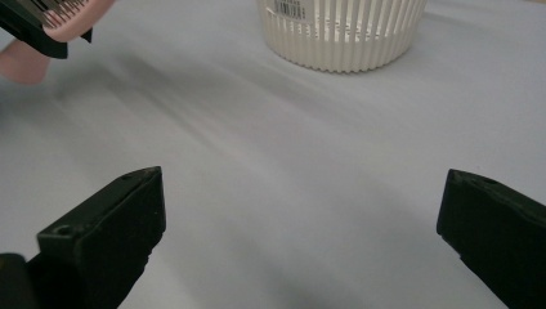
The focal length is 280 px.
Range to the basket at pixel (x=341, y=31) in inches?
8.2
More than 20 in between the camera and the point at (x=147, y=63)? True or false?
false
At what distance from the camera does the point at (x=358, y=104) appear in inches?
8.5
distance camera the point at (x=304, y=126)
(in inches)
8.2
